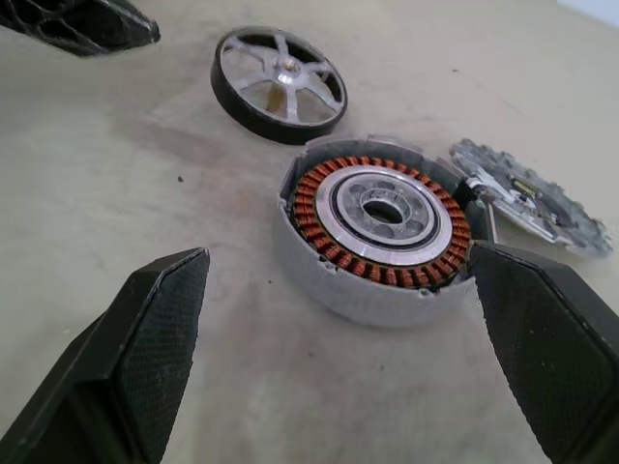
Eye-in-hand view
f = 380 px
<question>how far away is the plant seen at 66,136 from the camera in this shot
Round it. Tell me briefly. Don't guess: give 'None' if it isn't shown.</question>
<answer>None</answer>
<question>Calculate the distance from the housing seen at 373,228 to the surface at 511,272. Round it. Answer in a sentence. Don't guess: give 'None' if it isn't shown.</question>
<answer>The vector from the housing seen at 373,228 to the surface at 511,272 has a length of 3 inches.</answer>
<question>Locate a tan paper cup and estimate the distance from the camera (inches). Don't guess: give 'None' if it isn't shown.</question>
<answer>None</answer>
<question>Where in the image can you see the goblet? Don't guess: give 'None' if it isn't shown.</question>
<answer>None</answer>
<question>In terms of distance to the camera, which is greater: the surface at 238,433 or the surface at 285,79? Answer in a sentence.</question>
<answer>Of the pair the surface at 238,433 and the surface at 285,79, the one farther out is the surface at 285,79.</answer>
